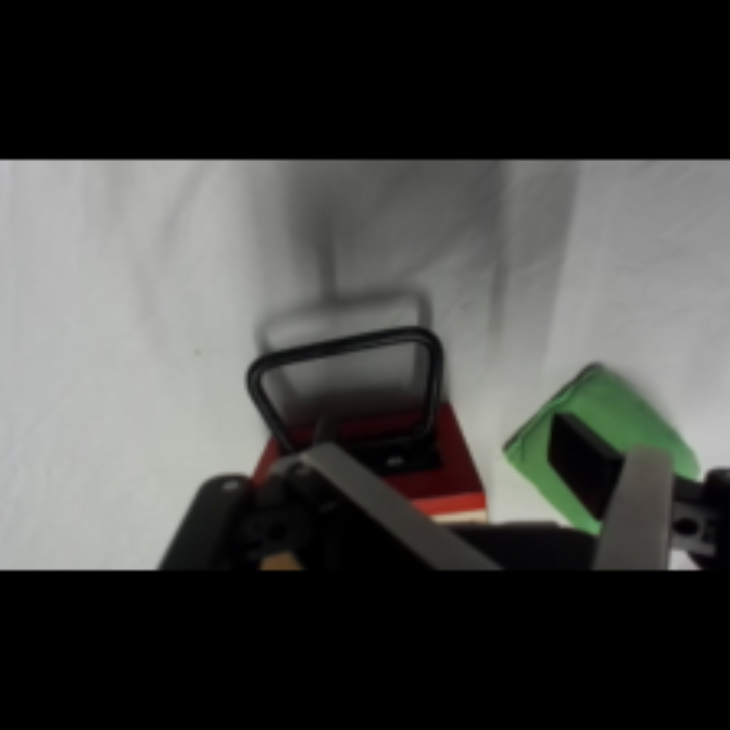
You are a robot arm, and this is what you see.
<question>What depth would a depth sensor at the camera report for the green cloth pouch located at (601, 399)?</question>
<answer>23.7 centimeters</answer>
